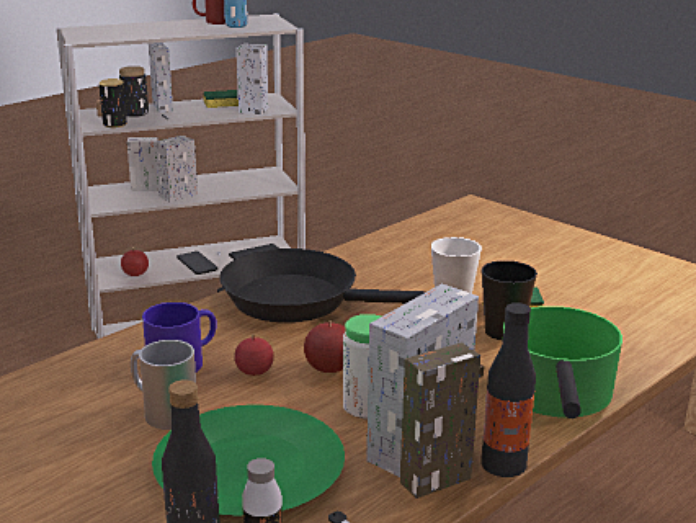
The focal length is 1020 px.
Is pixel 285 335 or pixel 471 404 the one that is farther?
pixel 285 335

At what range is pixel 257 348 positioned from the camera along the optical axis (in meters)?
1.525

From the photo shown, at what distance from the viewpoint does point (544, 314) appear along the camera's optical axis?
1.570 m

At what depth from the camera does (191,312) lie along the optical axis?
1.576 m

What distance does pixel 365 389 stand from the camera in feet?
4.651

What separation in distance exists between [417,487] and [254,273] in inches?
27.62

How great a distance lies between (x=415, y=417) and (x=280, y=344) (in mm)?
458

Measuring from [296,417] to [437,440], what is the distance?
0.244 metres

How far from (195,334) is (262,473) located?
18.55 inches

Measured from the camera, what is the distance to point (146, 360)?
4.674 feet

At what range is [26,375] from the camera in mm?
1546

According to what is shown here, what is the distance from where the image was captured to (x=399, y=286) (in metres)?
1.851

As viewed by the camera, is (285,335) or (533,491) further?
(533,491)

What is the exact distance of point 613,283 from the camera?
1871 mm

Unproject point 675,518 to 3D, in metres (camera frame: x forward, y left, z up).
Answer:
(2.391, -0.771, -0.606)

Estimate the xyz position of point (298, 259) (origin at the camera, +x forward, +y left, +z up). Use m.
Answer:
(1.890, 0.093, 0.004)

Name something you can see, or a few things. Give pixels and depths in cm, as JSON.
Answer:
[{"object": "cup", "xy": [504, 291], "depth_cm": 161.9}, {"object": "bottle", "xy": [190, 487], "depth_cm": 109.0}, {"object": "pan", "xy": [298, 285], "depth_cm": 184.4}, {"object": "plate", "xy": [272, 437], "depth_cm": 139.1}]
